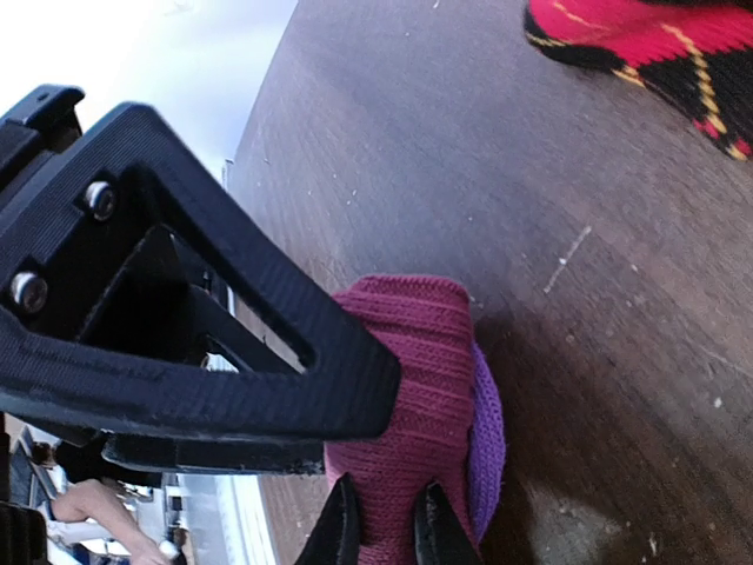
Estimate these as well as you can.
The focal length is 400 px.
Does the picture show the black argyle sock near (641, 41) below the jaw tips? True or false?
False.
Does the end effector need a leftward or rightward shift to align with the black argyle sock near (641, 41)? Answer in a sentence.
To center on the black argyle sock near (641, 41), the arm must translate right.
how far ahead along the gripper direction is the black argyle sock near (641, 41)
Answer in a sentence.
The approach-axis offset between the TCP and the black argyle sock near (641, 41) is 0.4 inches.
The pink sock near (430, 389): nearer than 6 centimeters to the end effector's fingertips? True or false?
True.
